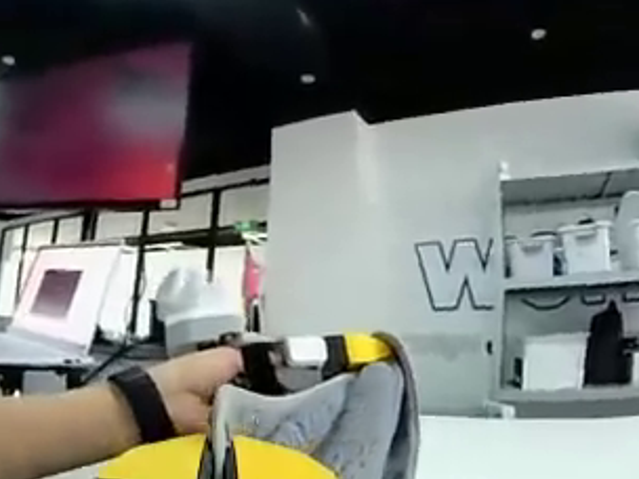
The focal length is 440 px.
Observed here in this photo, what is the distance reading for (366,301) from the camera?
288.7cm

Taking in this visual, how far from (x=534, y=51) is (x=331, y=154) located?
5.476 ft

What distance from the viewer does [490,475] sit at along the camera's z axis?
1.944ft

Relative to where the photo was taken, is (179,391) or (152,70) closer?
(179,391)

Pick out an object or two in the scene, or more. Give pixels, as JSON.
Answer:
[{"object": "grey towel", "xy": [352, 435]}]

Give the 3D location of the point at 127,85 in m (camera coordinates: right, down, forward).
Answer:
(-0.382, -0.323, 0.812)

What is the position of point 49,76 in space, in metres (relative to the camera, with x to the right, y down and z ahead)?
(-0.617, -0.395, 0.857)

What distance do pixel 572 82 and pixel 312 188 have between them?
2.135 m

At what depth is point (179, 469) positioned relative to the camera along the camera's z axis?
87 millimetres

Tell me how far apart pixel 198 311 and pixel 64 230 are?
15.862 ft

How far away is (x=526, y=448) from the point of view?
0.744 meters

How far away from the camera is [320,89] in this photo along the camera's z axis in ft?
10.276

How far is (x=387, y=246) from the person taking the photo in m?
3.115

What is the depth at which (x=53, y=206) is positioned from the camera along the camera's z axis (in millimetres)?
778

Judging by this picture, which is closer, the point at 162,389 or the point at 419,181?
the point at 162,389

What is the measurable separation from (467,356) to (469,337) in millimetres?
123

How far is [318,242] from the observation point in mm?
3087

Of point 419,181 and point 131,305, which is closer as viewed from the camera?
point 419,181
